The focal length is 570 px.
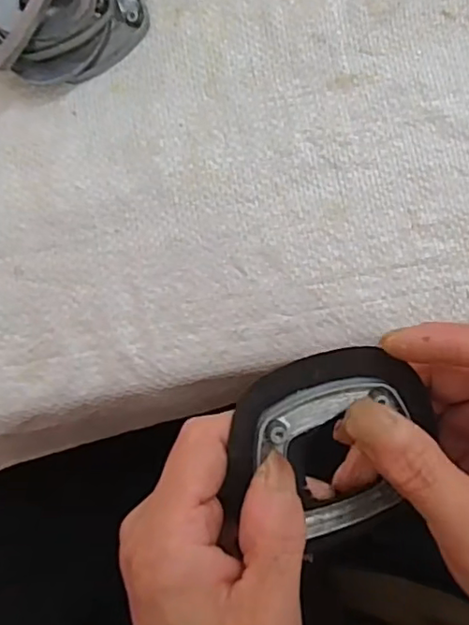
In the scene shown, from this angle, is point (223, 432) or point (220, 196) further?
point (220, 196)

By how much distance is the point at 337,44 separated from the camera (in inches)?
10.83

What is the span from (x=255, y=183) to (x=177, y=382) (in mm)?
104

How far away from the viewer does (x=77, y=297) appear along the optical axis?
0.281 m

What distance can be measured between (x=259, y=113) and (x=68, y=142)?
0.315 ft

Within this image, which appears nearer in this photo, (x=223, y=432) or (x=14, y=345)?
(x=223, y=432)

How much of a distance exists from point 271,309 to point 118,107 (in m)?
0.128

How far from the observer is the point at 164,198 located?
0.919ft

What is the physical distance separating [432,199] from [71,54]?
19.1cm

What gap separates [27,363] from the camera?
0.283 metres

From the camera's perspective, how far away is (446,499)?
18.5 cm

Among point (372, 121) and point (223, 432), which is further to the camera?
point (372, 121)

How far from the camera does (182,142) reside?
11.06 inches

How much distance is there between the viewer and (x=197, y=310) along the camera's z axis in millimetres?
277

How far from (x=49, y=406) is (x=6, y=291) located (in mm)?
59

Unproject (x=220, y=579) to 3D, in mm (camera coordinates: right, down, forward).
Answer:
(-4, 83, 187)

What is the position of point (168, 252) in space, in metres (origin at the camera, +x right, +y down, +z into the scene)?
(-0.032, -0.030, 0.279)

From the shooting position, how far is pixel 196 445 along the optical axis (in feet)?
0.641

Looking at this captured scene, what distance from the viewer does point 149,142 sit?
0.923ft

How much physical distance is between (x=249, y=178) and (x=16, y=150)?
0.116m

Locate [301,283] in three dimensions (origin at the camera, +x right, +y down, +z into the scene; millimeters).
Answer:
(33, -15, 273)
